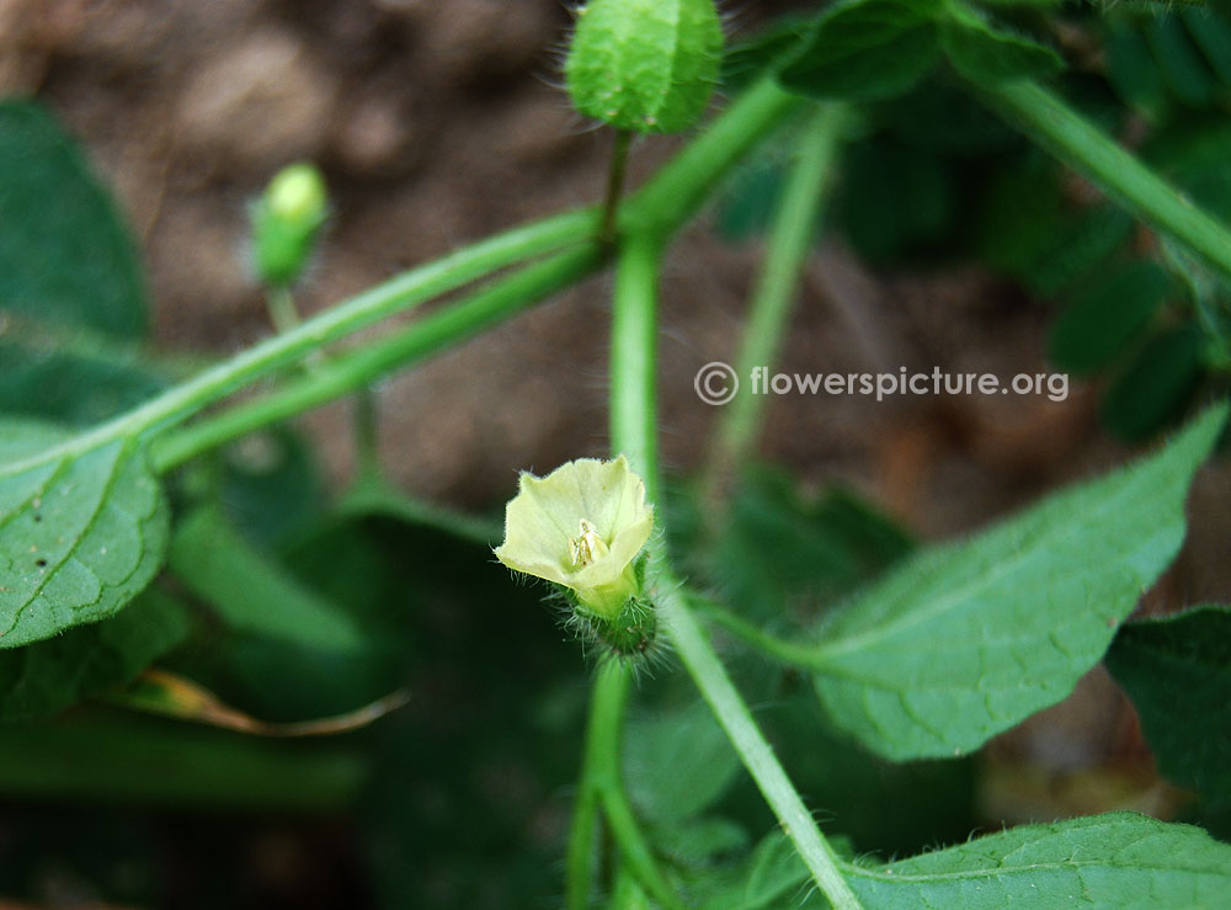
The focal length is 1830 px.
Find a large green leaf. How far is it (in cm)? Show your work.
Position in the image: (1005, 612)
Edge pixels: (838, 723), (1226, 413)
Span in pixels = √((1226 - 838)² + (723 - 413)²) = 497 px
True span ≈ 2.9 cm
Distance = focal length × true span / span in pixels = 1830 × 2.9 / 497 = 10.7 cm
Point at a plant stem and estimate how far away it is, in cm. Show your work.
Position in the image: (379, 357)
Edge pixels: (150, 461), (601, 257)
Span in pixels = √((601 - 150)² + (461 - 257)²) = 495 px
True span ≈ 3.2 cm
Distance = focal length × true span / span in pixels = 1830 × 3.2 / 495 = 11.8 cm
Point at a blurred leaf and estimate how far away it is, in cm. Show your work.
Position in the image: (228, 717)
Edge pixels: (110, 697), (400, 707)
Span in pixels = √((400 - 110)² + (707 - 697)²) = 290 px
True span ≈ 1.8 cm
Distance = focal length × true span / span in pixels = 1830 × 1.8 / 290 = 11.4 cm
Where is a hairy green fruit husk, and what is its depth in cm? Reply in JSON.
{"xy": [625, 629], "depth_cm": 9.4}
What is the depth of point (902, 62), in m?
0.108
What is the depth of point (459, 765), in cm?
14.1
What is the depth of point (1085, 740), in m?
0.174
